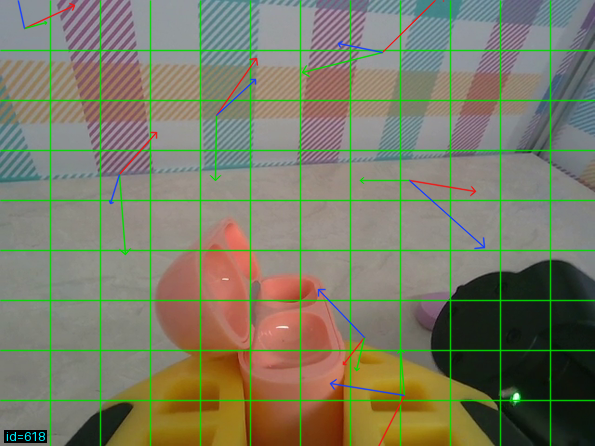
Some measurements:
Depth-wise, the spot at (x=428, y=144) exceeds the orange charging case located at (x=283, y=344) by 705 millimetres.
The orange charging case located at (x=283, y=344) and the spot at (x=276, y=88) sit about 590 millimetres from each other.
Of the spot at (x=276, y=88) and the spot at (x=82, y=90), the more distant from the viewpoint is the spot at (x=276, y=88).
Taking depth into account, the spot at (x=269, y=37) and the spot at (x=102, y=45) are 237 millimetres apart.
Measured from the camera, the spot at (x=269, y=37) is 558 millimetres away.
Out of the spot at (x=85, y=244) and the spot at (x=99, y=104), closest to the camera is the spot at (x=85, y=244).
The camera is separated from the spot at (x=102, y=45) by 499 millimetres.
